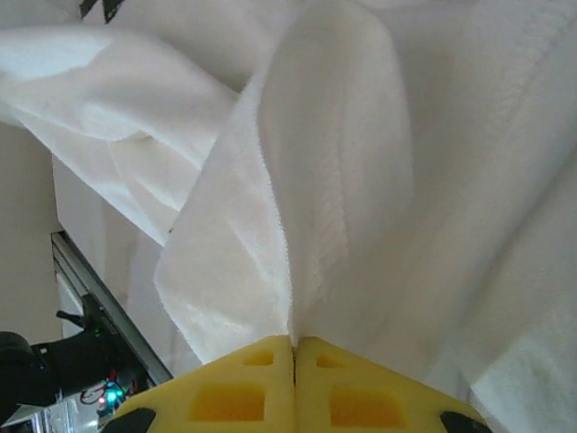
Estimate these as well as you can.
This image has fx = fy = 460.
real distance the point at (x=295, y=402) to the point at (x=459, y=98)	9 cm.
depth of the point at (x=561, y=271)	12 cm.
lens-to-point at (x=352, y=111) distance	12 cm.
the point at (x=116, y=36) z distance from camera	21 cm.
